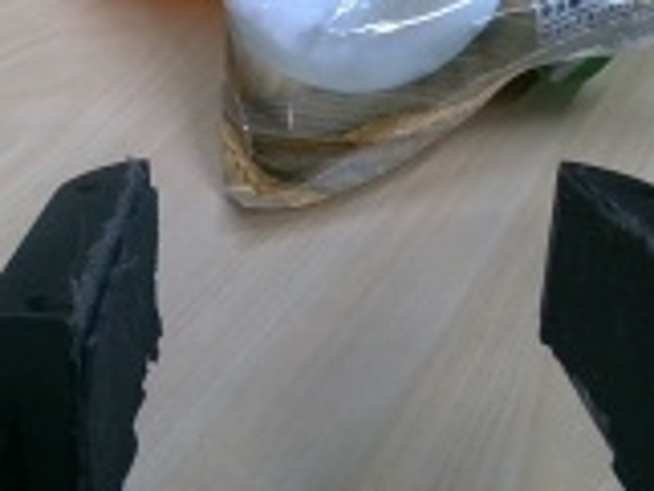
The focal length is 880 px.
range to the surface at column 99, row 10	11 inches.
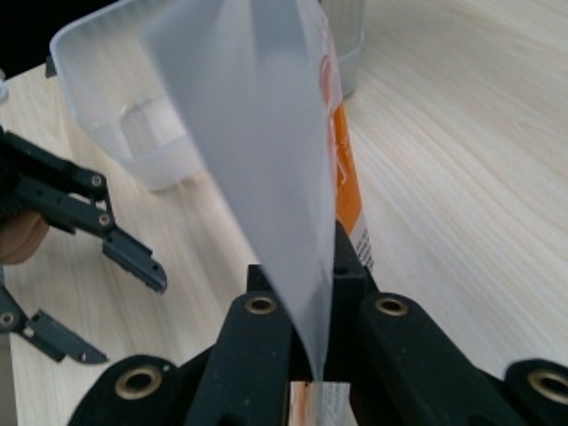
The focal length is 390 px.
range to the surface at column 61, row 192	8 inches.
